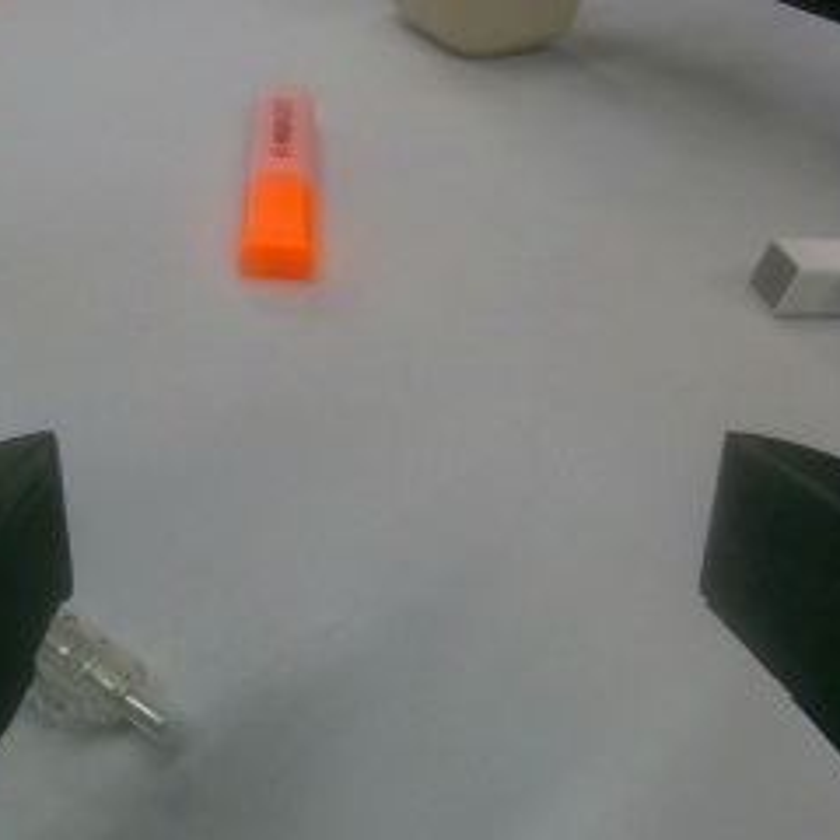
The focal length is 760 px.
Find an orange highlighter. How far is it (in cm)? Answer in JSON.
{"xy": [278, 229], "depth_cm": 23.3}
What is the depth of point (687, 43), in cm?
44.2
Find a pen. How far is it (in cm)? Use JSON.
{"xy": [85, 691], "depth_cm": 13.9}
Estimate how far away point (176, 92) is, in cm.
32.2
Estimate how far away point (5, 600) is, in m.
0.074
